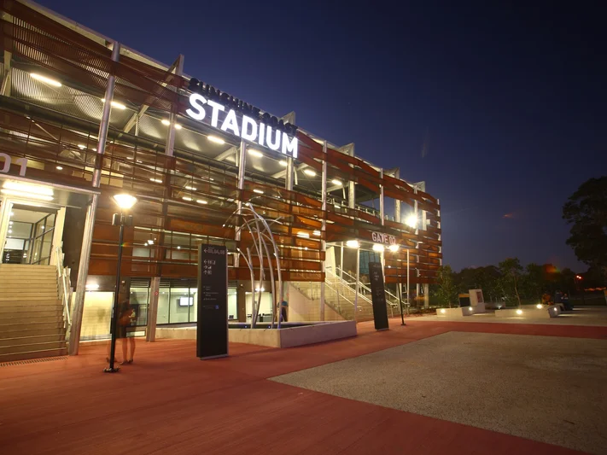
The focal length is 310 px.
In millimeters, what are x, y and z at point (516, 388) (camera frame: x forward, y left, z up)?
(5782, -3841, -2920)

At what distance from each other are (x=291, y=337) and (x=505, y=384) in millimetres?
6978

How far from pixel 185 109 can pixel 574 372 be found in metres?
17.7

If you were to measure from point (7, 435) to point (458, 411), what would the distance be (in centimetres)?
624

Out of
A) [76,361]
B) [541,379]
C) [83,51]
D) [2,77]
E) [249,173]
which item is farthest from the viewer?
[249,173]

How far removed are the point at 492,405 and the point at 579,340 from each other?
8.83m

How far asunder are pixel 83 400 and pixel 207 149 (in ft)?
64.3

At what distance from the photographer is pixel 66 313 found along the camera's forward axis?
11514mm

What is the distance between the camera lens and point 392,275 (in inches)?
1092

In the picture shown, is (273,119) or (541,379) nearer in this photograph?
(541,379)

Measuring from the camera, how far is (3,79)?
15.2 m

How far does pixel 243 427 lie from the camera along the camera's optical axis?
168 inches

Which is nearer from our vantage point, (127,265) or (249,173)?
(127,265)

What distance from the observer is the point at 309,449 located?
3.62 meters

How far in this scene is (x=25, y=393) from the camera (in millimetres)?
5839

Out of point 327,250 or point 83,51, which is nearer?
point 83,51

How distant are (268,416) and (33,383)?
18.9 ft

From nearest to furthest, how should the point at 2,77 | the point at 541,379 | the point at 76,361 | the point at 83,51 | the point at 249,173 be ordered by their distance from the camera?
the point at 541,379 → the point at 76,361 → the point at 83,51 → the point at 2,77 → the point at 249,173

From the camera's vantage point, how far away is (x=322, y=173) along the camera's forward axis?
23963 mm

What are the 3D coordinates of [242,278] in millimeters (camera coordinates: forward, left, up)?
(17412, 3484, -2866)

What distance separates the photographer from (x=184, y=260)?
50.6ft

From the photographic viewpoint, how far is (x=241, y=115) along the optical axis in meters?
19.1

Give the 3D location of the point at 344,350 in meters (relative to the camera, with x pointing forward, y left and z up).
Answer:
(10.41, -1.34, -4.08)
